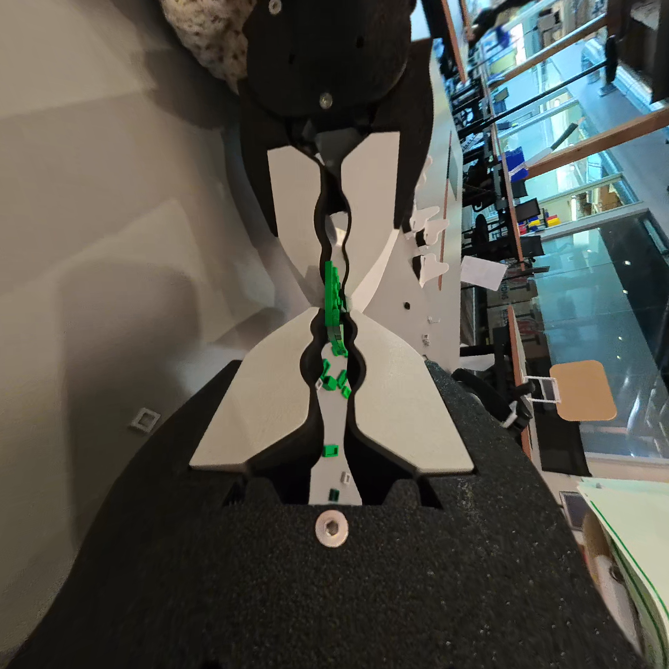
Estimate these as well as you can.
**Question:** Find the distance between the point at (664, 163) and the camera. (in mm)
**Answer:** 4416 mm.

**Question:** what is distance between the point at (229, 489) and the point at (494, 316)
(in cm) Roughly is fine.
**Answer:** 550 cm.

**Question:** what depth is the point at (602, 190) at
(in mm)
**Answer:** 4965 mm.

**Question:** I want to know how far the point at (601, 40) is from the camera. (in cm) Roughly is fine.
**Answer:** 456 cm.

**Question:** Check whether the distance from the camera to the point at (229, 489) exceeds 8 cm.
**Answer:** No.

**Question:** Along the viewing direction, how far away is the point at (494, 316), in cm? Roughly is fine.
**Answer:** 480 cm.

